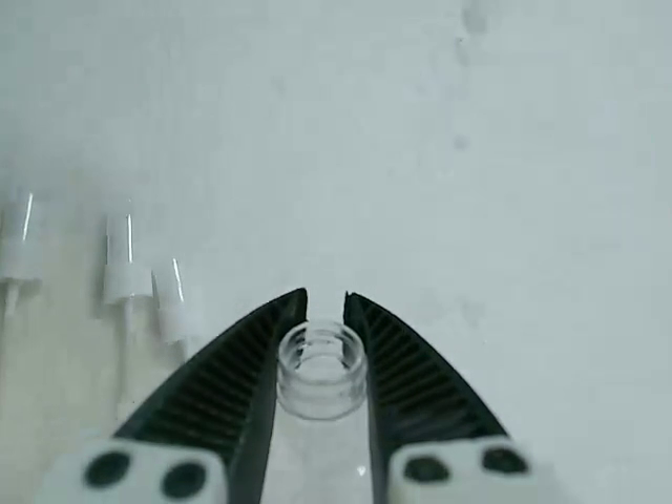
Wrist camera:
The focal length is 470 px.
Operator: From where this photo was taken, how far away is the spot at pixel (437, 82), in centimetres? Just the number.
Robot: 30.5
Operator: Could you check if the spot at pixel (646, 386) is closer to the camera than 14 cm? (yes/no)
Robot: no
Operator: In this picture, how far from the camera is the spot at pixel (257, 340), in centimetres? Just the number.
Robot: 11.3
